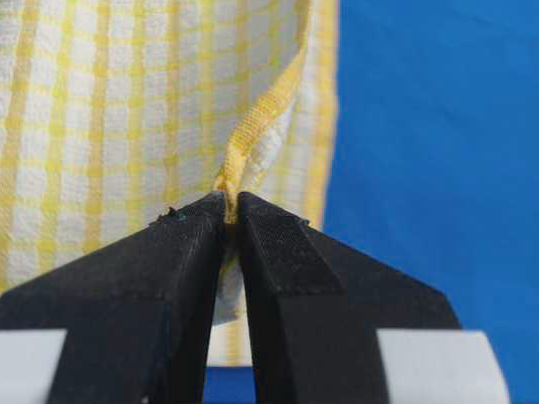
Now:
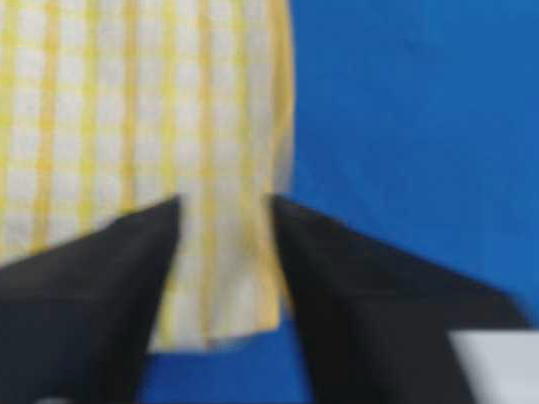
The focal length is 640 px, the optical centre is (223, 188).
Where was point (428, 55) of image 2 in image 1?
[463, 116]
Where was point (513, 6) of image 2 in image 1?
[538, 77]
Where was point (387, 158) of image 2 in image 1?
[426, 205]
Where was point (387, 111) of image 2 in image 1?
[426, 163]
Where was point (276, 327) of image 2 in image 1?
hidden
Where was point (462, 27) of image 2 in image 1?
[493, 93]
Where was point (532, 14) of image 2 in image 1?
out of view
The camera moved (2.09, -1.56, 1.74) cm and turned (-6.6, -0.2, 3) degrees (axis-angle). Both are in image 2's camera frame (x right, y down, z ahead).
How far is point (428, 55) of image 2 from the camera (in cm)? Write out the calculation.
In image 1: (463, 116)
Lens distortion: small
With the camera's turn undone = (463, 116) rotated by (6.6, 0.2, -3) degrees = (465, 27)
Shift in x = 465 - 428 = 37 px
Pixels from centre = 465 - 223 = 242 px
Depth = (focal length × move right - pixels from centre × move ahead) / shift = (640 × 2.09 - 242 × 1.74) / 37 = (1337.6 - 421.08) / 37 = 916.52 / 37 = 24.8 cm
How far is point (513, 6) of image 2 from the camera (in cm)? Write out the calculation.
In image 1: (538, 77)
Lens distortion: small
With the camera's turn undone = (538, 77) rotated by (6.6, 0.2, -3) degrees = (542, -18)
Shift in x = 542 - 513 = 29 px
Pixels from centre = 542 - 223 = 319 px
Depth = (focal length × move right - pixels from centre × move ahead) / shift = (640 × 2.09 - 319 × 1.74) / 29 = (1337.6 - 555.06) / 29 = 782.54 / 29 = 27.0 cm
